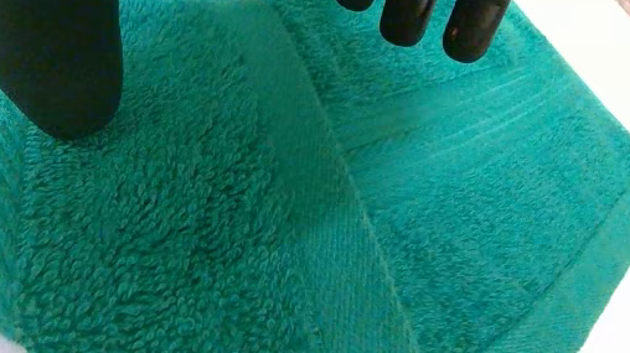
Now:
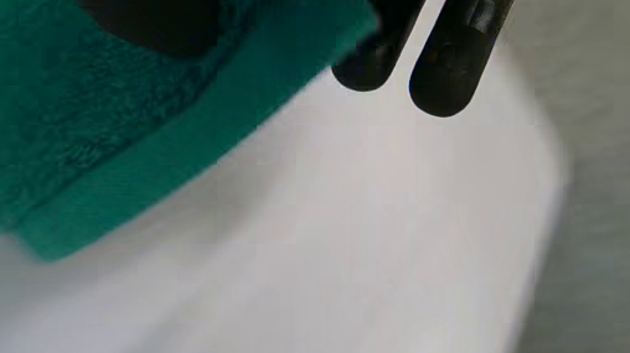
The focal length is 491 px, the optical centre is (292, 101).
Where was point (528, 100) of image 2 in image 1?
out of view
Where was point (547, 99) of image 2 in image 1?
out of view
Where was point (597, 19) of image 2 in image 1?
out of view
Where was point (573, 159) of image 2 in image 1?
out of view
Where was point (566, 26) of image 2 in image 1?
out of view
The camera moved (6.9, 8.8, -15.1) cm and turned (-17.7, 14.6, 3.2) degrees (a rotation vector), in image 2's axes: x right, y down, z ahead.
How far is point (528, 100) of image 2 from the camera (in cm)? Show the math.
Same point in image 1: out of view, so can't triangulate
Depth: about 61.0 cm
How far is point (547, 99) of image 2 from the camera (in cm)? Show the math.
Same point in image 1: out of view, so can't triangulate
Depth: about 63.7 cm
